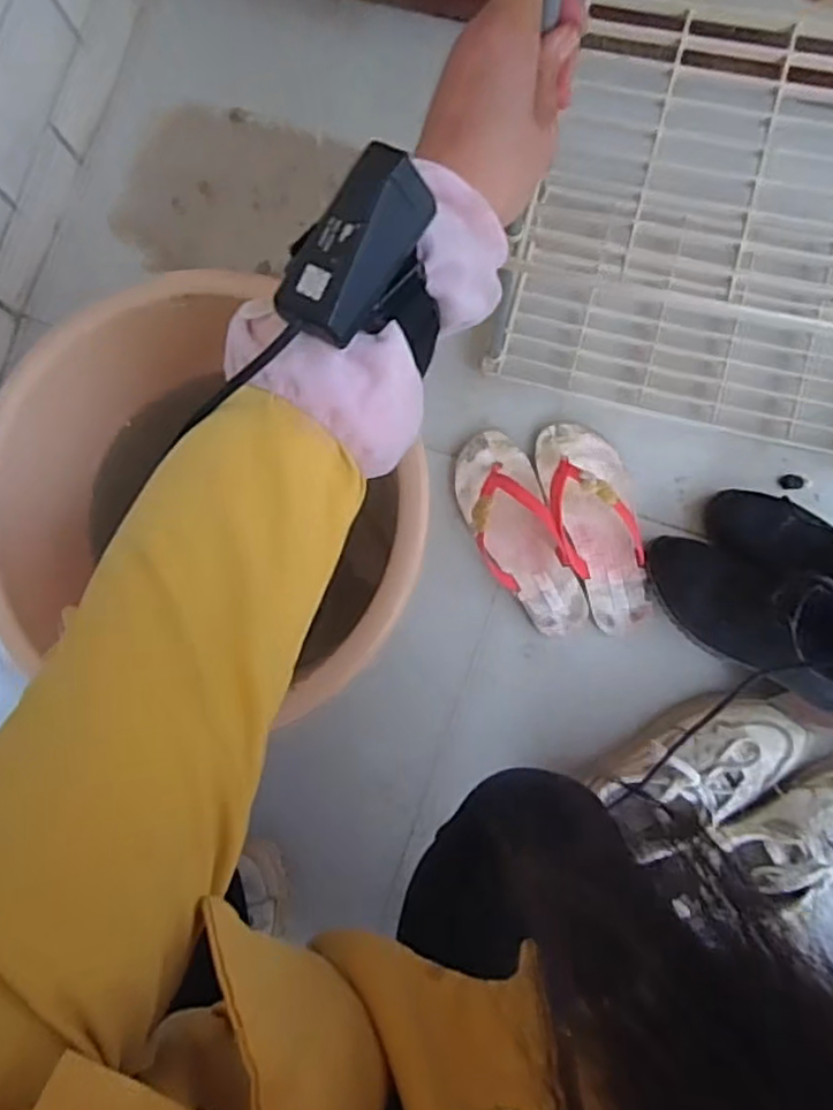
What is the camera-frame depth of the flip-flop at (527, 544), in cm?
77.6
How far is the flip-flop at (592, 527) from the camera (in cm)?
76.9
